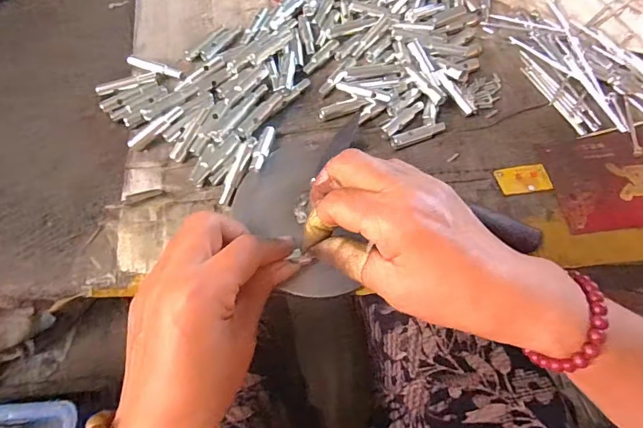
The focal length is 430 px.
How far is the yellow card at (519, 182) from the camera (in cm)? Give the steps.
Edge pixels: (496, 184), (548, 176)
Physical size: about 4.5 cm
Size in pixels = sqrt((548 - 496)^2 + (184 - 176)^2) = 53 px
Depth = focal length * physical size / size in pixels = 430 * 4.5 / 53 = 36.5 cm
